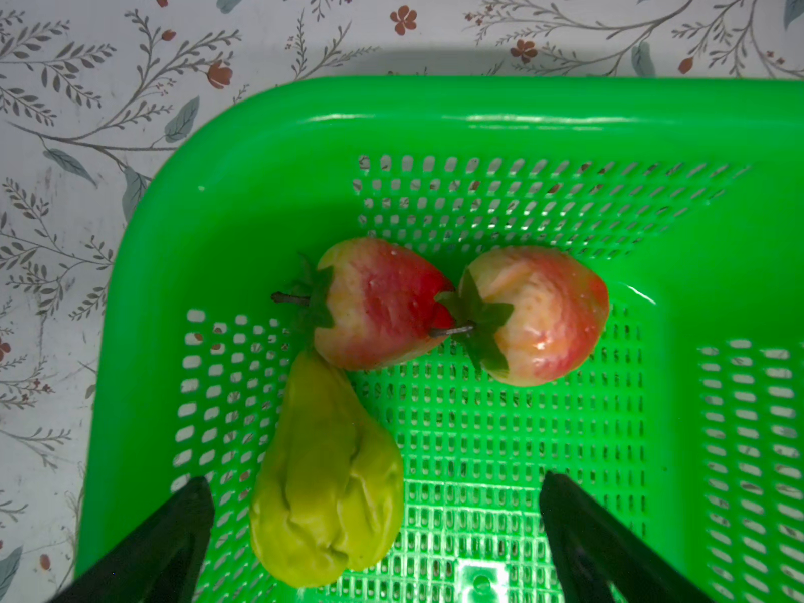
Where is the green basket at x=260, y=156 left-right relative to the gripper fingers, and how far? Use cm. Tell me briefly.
For the green basket: 3.5 centimetres left.
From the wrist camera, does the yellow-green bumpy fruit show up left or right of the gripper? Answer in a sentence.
Pretty sure it's left.
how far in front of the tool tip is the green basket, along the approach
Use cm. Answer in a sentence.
It's 5.4 centimetres.
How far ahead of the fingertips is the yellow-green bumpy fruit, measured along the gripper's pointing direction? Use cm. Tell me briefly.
Approx. 2.3 centimetres.
